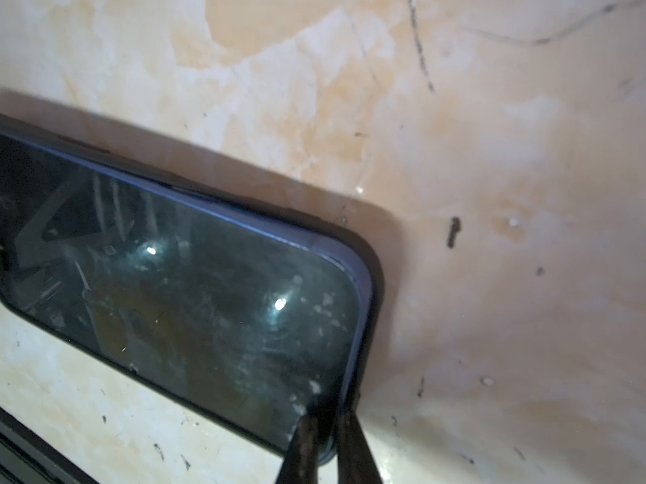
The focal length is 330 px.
<question>Before grasping the phone @ (173, 288), what lateral and vertical alignment move is needed?
(A) 4 centimeters to the right / 3 centimeters down
(B) 4 centimeters to the left / 3 centimeters down
(C) 4 centimeters to the right / 3 centimeters up
(D) 4 centimeters to the left / 3 centimeters up</question>
<answer>D</answer>
<question>Along the tool's pointing axis, how far past the tip is the phone @ (173, 288)? Roughly is fine.</question>
<answer>2 centimeters</answer>
